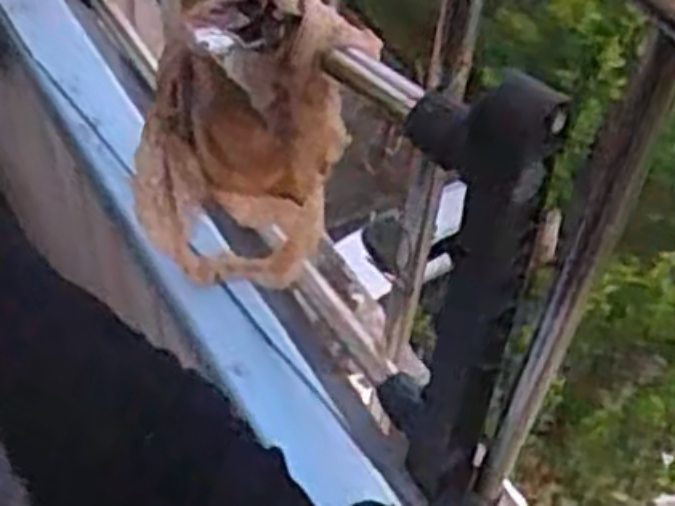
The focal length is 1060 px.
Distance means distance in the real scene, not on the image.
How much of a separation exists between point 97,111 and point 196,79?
337mm

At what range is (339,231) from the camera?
33.07 inches

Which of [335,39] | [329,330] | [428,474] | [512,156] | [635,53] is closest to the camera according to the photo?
[635,53]

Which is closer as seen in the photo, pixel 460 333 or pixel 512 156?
pixel 512 156

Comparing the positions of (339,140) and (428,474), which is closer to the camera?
(339,140)

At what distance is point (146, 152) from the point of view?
712 mm

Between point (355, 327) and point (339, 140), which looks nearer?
point (339, 140)

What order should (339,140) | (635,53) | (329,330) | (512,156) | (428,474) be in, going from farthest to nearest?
(329,330) → (428,474) → (339,140) → (512,156) → (635,53)

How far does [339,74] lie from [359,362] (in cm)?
30.5

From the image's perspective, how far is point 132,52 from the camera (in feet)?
3.723

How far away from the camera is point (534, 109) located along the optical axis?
1.836ft

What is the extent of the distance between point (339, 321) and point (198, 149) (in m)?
0.259

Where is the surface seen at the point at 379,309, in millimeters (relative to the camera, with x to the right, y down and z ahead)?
(33, 45, 852)

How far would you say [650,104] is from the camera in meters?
0.508

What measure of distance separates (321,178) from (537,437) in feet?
0.773

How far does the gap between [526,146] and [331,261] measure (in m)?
0.310

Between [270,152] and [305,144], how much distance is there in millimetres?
27

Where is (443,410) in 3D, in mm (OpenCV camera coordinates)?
(76, 114, 776)

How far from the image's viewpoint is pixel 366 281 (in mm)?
844

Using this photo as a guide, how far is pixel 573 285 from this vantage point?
0.648 meters

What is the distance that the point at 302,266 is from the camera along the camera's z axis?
0.875 meters

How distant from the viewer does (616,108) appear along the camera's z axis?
52.4 centimetres

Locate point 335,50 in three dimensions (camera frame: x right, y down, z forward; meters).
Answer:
(-0.001, -0.125, 0.652)
